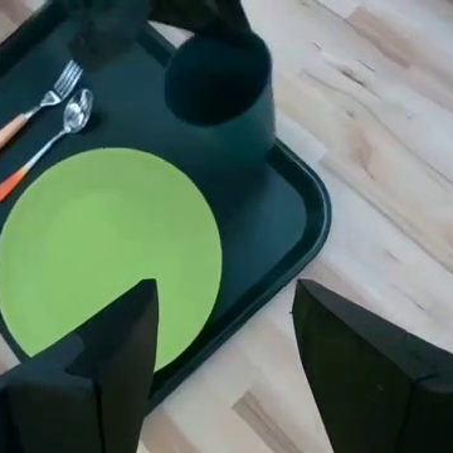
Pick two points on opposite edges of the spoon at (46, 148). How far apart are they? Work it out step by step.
Physical span ≈ 16.4 cm
Edges: (3, 199), (92, 95)
Span in the image = sqrt((92 - 3)^2 + (199 - 95)^2) = 137 px
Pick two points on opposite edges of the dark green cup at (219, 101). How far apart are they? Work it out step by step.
Physical span ≈ 8.0 cm
Edges: (166, 103), (272, 101)
Span in the image = sqrt((272 - 166)^2 + (103 - 101)^2) = 106 px
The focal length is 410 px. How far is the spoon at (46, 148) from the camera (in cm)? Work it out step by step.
Distance = focal length * physical span / span in the image = 410 * 16.4 / 137 = 49.1 cm
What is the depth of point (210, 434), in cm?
39.4
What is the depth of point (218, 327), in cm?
40.5
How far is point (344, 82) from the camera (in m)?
0.447
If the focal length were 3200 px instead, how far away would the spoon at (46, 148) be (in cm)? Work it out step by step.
Distance = focal length * physical span / span in the image = 3200 * 16.4 / 137 = 383.1 cm
